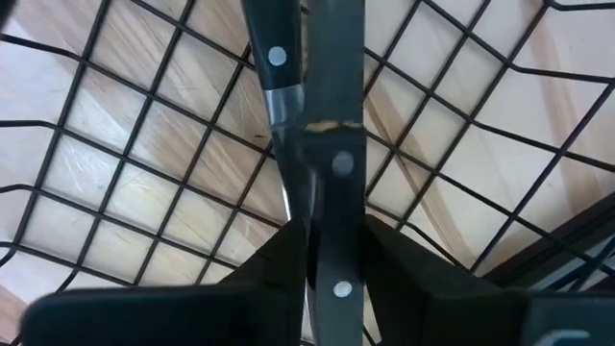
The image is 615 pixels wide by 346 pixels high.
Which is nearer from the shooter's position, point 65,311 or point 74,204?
point 65,311

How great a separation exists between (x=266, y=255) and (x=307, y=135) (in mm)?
34

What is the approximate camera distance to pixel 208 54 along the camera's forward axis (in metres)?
0.12

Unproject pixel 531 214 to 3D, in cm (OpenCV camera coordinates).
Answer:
(12.2, 2.1, 16.9)

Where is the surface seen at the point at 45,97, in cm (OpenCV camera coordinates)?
(-10.4, -3.1, 12.1)

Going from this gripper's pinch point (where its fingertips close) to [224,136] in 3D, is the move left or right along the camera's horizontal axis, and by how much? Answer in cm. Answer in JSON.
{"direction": "left", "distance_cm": 4.7}

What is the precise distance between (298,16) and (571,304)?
10.7 cm

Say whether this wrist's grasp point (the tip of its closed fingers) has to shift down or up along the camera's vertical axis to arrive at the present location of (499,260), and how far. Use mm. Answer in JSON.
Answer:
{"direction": "down", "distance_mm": 29}

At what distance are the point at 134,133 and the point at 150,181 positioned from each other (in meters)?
0.02

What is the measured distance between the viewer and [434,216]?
16.1 cm

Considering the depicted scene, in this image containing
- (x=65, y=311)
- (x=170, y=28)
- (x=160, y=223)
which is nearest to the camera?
(x=65, y=311)

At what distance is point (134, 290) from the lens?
0.04m

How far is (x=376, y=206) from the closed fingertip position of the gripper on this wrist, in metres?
0.05

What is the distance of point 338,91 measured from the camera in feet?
0.29

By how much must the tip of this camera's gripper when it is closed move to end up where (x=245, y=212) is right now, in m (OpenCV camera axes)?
(-0.040, -0.002, 0.036)

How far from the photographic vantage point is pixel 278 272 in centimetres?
6.6

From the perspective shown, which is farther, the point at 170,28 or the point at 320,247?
the point at 170,28

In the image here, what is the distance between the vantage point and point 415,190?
6.12 inches

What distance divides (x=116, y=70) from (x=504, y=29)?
16.5cm

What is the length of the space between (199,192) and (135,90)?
49 millimetres

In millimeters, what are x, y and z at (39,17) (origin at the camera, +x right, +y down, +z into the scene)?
(-99, -58, 113)

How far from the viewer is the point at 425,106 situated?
14.3 cm

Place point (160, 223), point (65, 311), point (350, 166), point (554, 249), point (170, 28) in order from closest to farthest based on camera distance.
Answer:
1. point (65, 311)
2. point (350, 166)
3. point (170, 28)
4. point (160, 223)
5. point (554, 249)

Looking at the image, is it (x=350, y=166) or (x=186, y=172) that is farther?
(x=186, y=172)

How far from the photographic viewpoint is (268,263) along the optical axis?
7.0 centimetres

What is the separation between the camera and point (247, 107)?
133 mm

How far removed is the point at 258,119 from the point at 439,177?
9.3 cm
